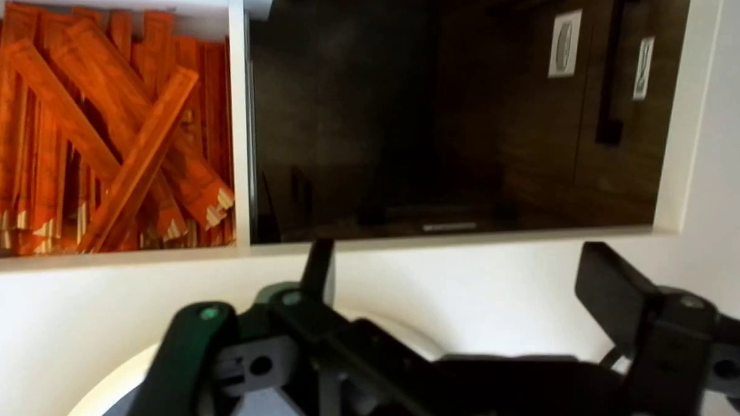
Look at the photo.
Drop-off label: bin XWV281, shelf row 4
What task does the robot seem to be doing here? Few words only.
Possibly picking up wrapped chopsticks
Range to the spot at pixel column 503, row 281 (inches)?
about 18.6 inches
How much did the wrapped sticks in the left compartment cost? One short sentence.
I can't tell the price from the photo.
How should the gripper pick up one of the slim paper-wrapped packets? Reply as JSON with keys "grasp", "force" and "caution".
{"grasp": "pinch one packet across its narrow width near the middle", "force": "light", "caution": "they overlap, so take one from the top and lift slowly to avoid dragging others"}
Please report the distance between the lens and the spot at column 305, row 86. Answer in inches.
about 48.0 inches
Distance from camera: which is greater, the spot at column 464, row 54 or the spot at column 721, row 20?
the spot at column 464, row 54
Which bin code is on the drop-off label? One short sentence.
The bin code is XWV281.
